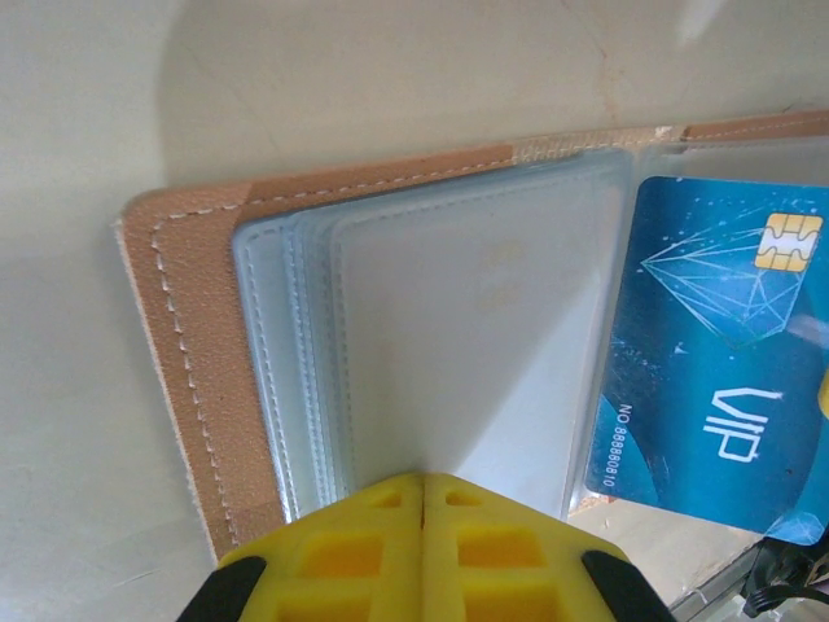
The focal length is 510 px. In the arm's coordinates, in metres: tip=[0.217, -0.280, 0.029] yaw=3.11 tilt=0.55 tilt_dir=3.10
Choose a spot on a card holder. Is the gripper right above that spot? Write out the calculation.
Card holder: at (424, 320)
Spot straight below the gripper: (389, 457)
Gap right in the picture: about 0.000 m
Gap up in the picture: about 0.037 m
Picture right, in the arm's axes = (cos(yaw), sin(yaw)) = (cos(3.11), sin(3.11)) = (-1.000, 0.032)
Picture up, in the arm's axes = (-sin(yaw), cos(yaw)) = (-0.032, -1.000)
Move = gap right * picture right + gap up * picture up = 0.000 * (-1.000, 0.032) + 0.037 * (-0.032, -1.000) = (-0.001, -0.037) m
Goal = tip + move = (0.217, -0.280) + (-0.001, -0.037) = (0.216, -0.317) m
Length of the move = sqrt((-0.001)^2 + (-0.037)^2) = 0.037 m
Lined up (within 0.02 m)? 0.037 >= 0.02, so no
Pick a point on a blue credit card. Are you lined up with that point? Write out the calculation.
Blue credit card: at (713, 426)
Spot straight below the gripper: (389, 457)
Gap right in the picture: about 0.060 m
Gap up in the picture: about 0.003 m
Picture right, in the arm's axes = (cos(yaw), sin(yaw)) = (cos(3.11), sin(3.11)) = (-1.000, 0.032)
Picture up, in the arm's axes = (-sin(yaw), cos(yaw)) = (-0.032, -1.000)
Move = gap right * picture right + gap up * picture up = 0.060 * (-1.000, 0.032) + 0.003 * (-0.032, -1.000) = (-0.060, -0.001) m
Goal = tip + move = (0.217, -0.280) + (-0.060, -0.001) = (0.157, -0.281) m
Length of the move = sqrt((-0.060)^2 + (-0.001)^2) = 0.060 m
Lined up (within 0.02 m)? 0.060 >= 0.02, so no
